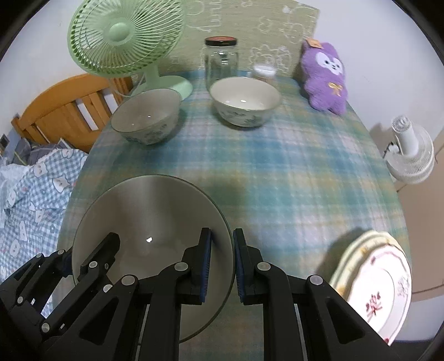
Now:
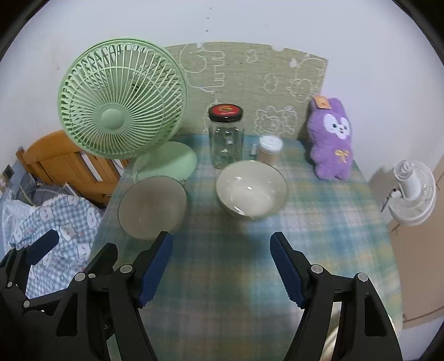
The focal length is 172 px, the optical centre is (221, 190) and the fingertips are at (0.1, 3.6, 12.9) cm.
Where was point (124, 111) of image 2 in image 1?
[130, 25]
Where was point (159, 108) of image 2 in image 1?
[161, 22]
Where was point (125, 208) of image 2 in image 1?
[119, 115]
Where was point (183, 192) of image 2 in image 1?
[178, 106]
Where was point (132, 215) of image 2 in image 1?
[125, 122]
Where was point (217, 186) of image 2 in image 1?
[211, 94]
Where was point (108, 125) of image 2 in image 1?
[115, 38]
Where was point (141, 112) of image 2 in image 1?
[145, 25]
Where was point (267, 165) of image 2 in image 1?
[261, 81]
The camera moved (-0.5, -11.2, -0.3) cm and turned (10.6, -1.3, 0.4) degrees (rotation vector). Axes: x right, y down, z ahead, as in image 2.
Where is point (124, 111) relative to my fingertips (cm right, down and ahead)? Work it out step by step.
Same point in image 1: (130, 25)
Lens distortion: too large to triangulate
Estimated depth ≈ 18.2 cm
Right of the camera ≈ -12.7 cm
Down from the camera ≈ -10.4 cm
From the fingertips = (right, down, depth) - fingertips = (-12.7, -10.4, 18.2) - (0.1, 3.6, 12.9) = (-12.8, -14.0, 5.3) cm
Between the fingers? no
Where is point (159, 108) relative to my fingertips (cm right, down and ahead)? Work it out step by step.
Same point in image 1: (161, 22)
Lens distortion: too large to triangulate
Estimated depth ≈ 20.4 cm
Right of the camera ≈ -8.4 cm
Down from the camera ≈ -11.1 cm
From the fingertips = (right, down, depth) - fingertips = (-8.4, -11.1, 20.4) - (0.1, 3.6, 12.9) = (-8.5, -14.7, 7.5) cm
Between the fingers? no
